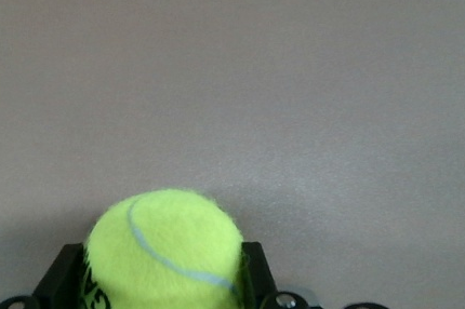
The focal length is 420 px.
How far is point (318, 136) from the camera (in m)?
0.199
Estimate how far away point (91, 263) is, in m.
0.142
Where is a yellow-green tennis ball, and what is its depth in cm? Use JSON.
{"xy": [161, 301], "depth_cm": 13.0}
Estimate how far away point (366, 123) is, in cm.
20.0
